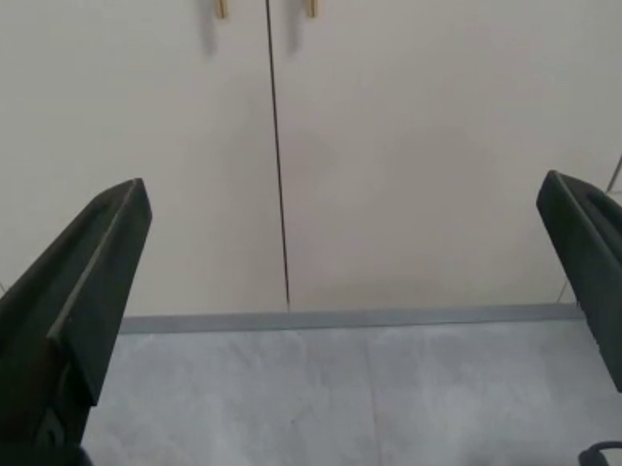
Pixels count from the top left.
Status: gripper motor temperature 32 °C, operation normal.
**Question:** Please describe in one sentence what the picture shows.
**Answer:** The picture shows a pair of pale cabinet doors with gold-coloured handles above a grey floor, with dark gripper fingers at the left and right edges.

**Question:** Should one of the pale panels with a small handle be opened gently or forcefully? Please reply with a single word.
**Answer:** Gently

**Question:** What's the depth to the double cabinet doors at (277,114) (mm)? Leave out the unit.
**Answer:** 552

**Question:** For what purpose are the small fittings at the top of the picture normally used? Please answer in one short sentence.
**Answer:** They are normally used as handles for pulling the doors open.

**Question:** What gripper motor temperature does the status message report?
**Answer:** 32 °C

